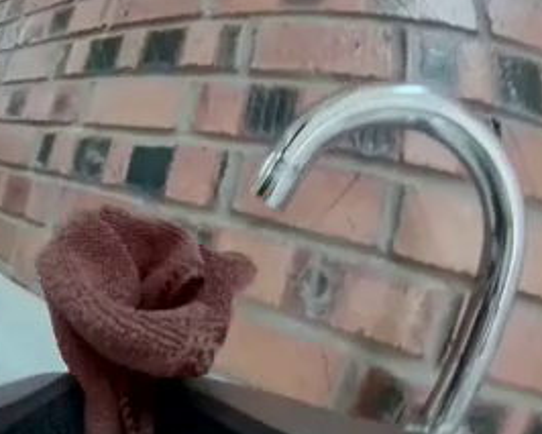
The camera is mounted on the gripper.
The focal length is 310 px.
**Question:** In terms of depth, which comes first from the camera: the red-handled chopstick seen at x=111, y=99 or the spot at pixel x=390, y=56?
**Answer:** Not in this picture

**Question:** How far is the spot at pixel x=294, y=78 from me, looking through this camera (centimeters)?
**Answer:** Approximately 25.7 centimetres

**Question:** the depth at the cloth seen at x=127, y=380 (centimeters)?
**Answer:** Approximately 8.5 centimetres

